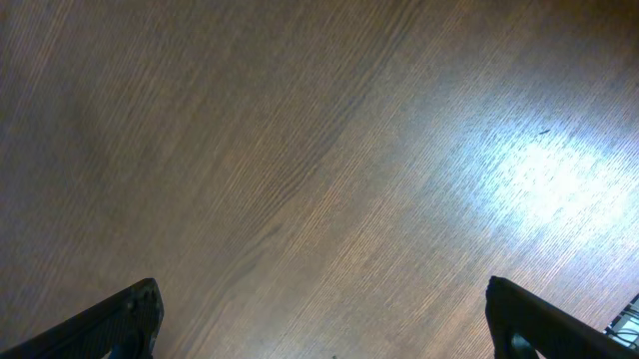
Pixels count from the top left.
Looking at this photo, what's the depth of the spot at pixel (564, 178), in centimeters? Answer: 32.9 cm
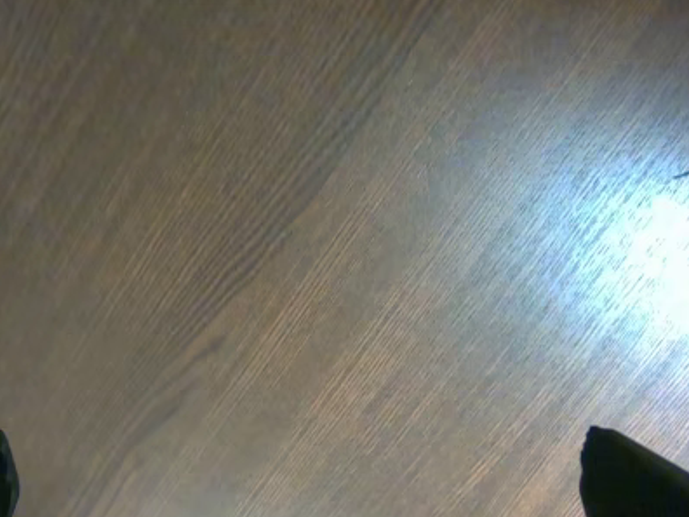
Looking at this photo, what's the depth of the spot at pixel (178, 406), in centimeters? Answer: 34.0 cm
